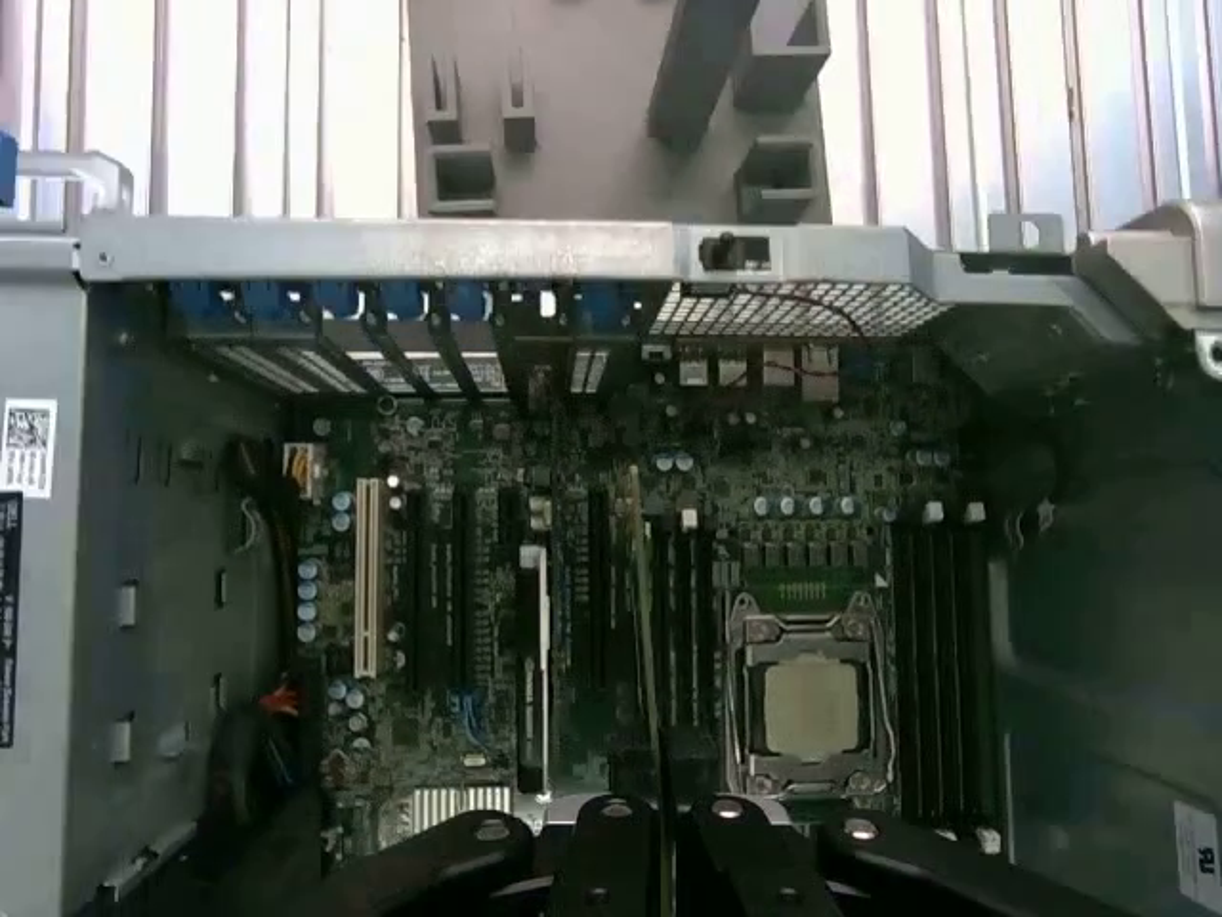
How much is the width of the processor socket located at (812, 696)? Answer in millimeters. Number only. 74
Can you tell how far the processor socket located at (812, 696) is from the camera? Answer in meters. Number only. 0.342
